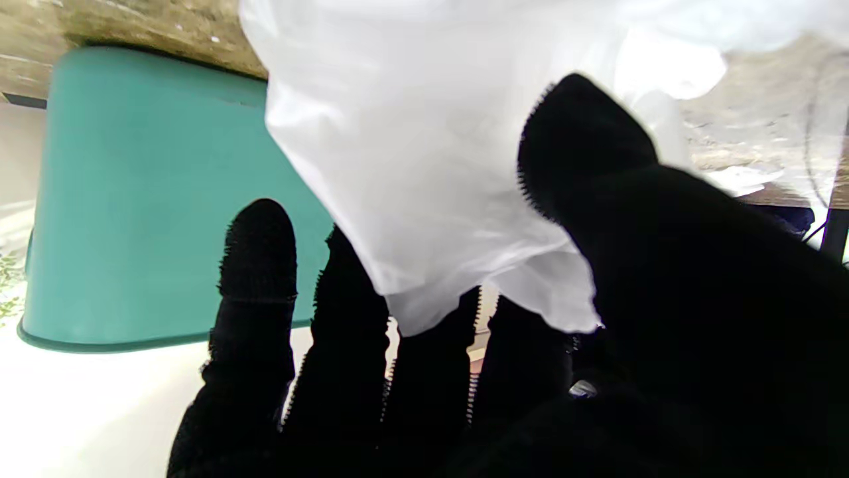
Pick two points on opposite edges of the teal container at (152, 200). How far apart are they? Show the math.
True span ≈ 14.4 cm
Opposite edges: (165, 345), (202, 66)
Span in pixels = √((202 - 165)² + (345 - 66)²) = 281 px
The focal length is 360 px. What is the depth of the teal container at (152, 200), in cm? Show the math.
Distance from the camera = focal length × true span / span in pixels = 360 × 14.4 / 281 = 18.4 cm
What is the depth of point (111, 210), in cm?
17.2
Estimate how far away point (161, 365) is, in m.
0.53
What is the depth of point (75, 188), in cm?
16.9
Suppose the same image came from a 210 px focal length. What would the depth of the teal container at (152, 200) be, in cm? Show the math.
Distance from the camera = focal length × true span / span in pixels = 210 × 14.4 / 281 = 10.8 cm
